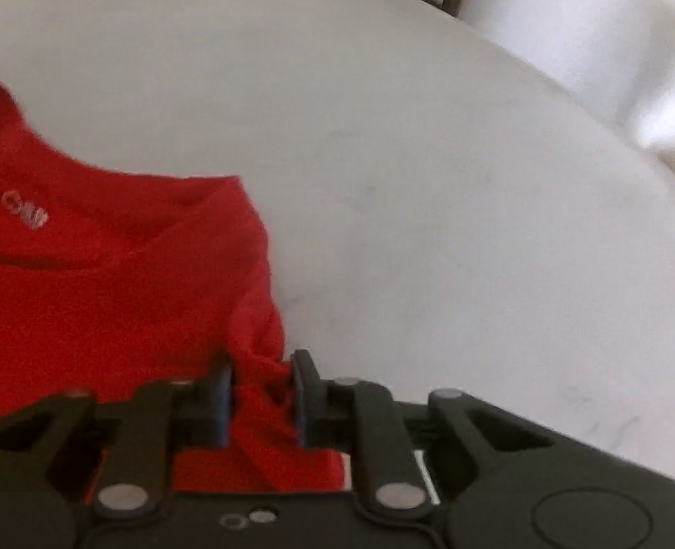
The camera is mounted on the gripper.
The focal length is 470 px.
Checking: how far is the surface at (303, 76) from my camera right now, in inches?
8.9 in

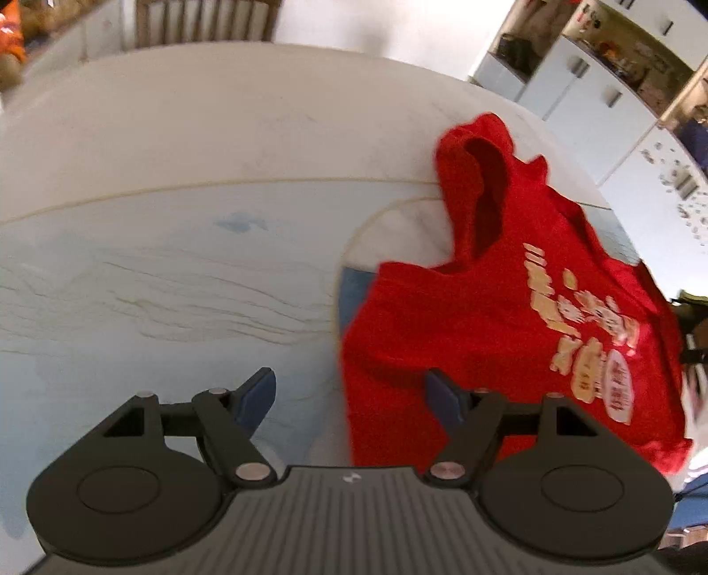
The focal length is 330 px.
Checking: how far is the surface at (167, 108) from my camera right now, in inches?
9.4 in

